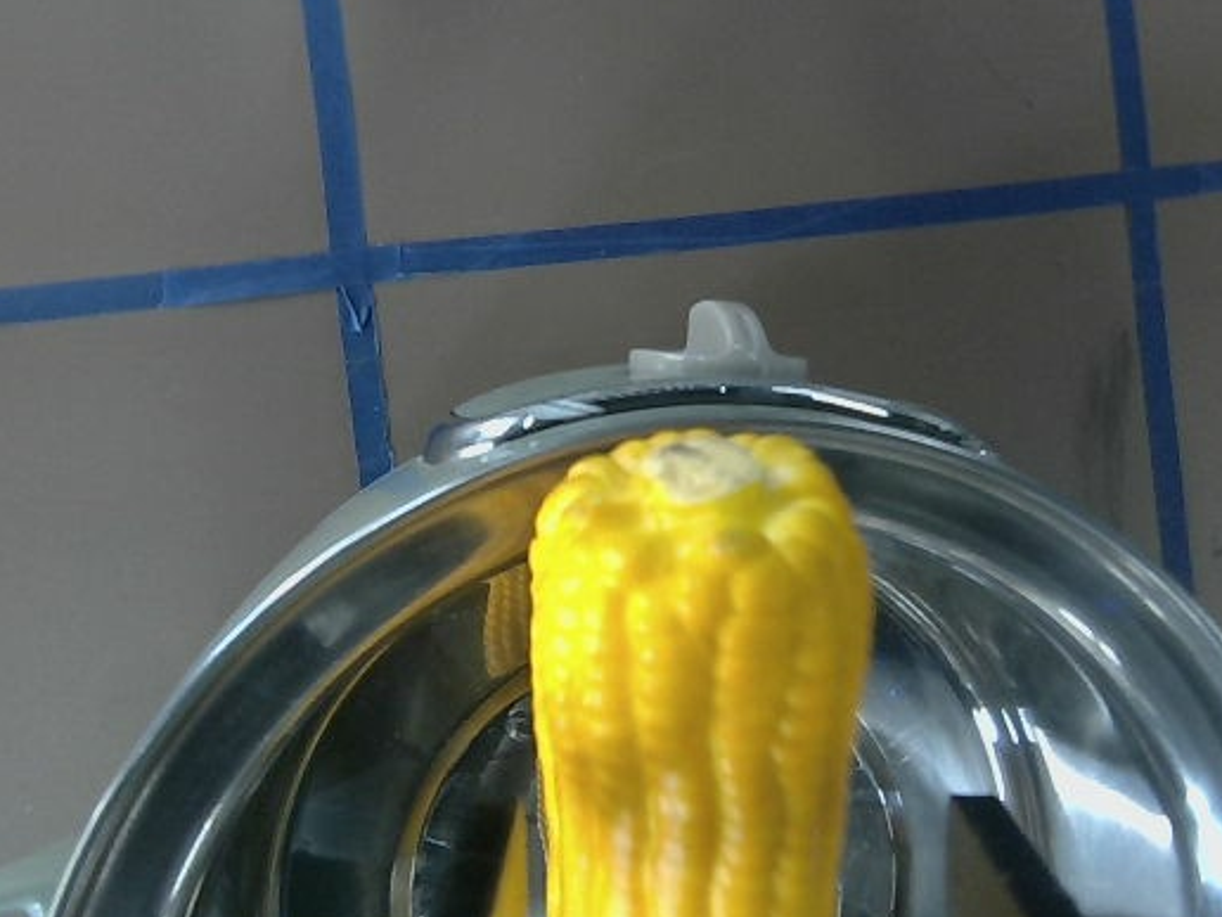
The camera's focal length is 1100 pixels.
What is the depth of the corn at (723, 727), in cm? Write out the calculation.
Physical span ≈ 4.9 cm
Edge pixels: (536, 727), (853, 727)
Span in pixels = 853 - 536 = 317 px
Distance from the camera = focal length · physical span / span in pixels = 1100 · 4.9 / 317 = 17.0 cm
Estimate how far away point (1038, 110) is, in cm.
33.7
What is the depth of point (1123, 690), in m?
0.22
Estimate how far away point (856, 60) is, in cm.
32.8
